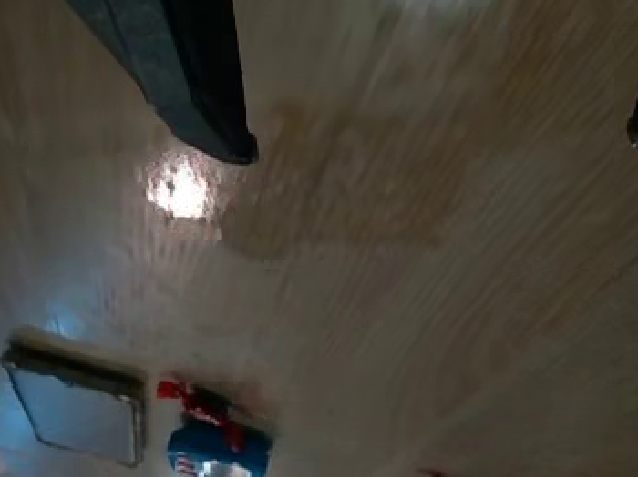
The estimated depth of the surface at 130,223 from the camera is 25.1 centimetres.
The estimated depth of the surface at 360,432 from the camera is 37.8 centimetres.
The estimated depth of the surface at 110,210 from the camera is 24.8 centimetres.
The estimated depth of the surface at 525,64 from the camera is 15.8 centimetres.
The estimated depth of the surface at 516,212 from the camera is 20.0 centimetres.
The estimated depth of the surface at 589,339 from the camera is 24.7 centimetres.
